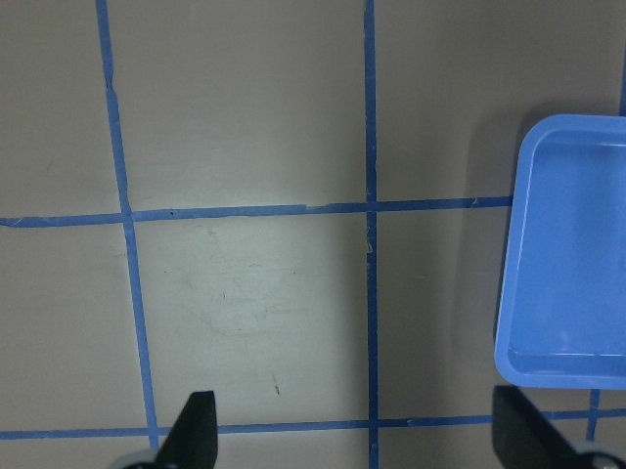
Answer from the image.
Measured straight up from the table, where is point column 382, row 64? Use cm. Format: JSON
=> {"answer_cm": 0.0}
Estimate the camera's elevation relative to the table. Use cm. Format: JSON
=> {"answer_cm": 44.1}
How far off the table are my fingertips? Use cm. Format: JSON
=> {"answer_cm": 29.7}
